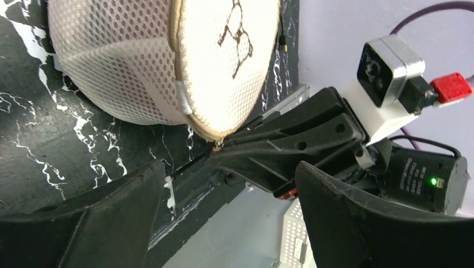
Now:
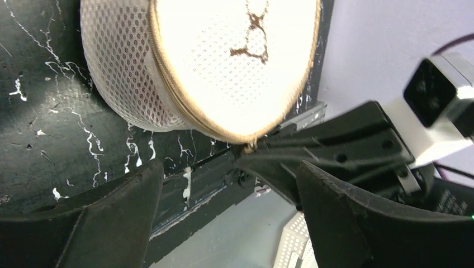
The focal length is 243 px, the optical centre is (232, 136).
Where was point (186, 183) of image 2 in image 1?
[168, 193]
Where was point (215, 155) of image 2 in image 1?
[195, 159]
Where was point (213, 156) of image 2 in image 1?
[193, 160]
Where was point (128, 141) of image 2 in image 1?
[92, 164]
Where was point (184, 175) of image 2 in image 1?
[165, 185]
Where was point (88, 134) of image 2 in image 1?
[42, 165]
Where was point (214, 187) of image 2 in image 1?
[201, 191]
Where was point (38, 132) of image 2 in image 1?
out of view
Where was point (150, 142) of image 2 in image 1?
[118, 160]
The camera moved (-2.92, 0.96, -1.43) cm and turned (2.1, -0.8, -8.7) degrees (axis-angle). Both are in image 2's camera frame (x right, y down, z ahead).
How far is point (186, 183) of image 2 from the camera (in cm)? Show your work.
Same point in image 1: (168, 193)
Lens distortion: small
Corrected for the turn = (168, 193) rotated by (-2.1, 0.8, 8.7) degrees = (162, 192)
Parallax in x = 162 − 186 = -24 px
Pixels from centre = 162 − 232 = -70 px
Depth = (focal length × move right − pixels from centre × move ahead) / parallax = (243 × (-2.92) − (-70) × (-1.43)) / (-24) = (-709.56 − 100.1) / (-24) = -809.66 / (-24) = 33.7 cm
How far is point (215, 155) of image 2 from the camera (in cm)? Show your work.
Same point in image 1: (195, 159)
Lens distortion: small
Corrected for the turn = (195, 159) rotated by (-2.1, 0.8, 8.7) degrees = (195, 162)
Parallax in x = 195 − 215 = -20 px
Pixels from centre = 195 − 232 = -37 px
Depth = (focal length × move right − pixels from centre × move ahead) / parallax = (243 × (-2.92) − (-37) × (-1.43)) / (-20) = (-709.56 − 52.91) / (-20) = -762.47 / (-20) = 38.1 cm
